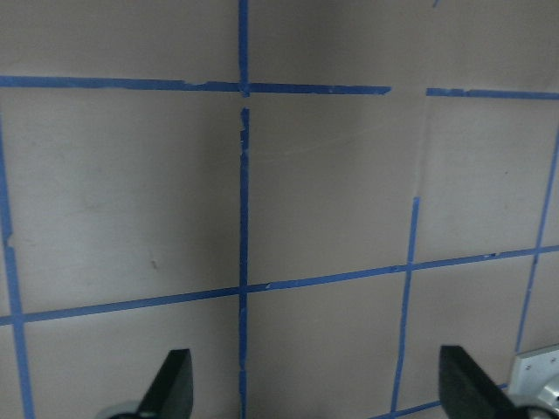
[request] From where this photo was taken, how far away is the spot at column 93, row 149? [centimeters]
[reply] about 40.8 cm
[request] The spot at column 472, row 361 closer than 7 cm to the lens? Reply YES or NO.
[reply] NO
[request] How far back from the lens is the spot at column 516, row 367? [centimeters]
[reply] about 70.2 cm
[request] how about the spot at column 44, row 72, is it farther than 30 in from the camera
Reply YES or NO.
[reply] NO
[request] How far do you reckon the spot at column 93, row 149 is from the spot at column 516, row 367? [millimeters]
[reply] about 745 mm
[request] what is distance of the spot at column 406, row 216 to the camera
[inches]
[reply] about 21.7 in
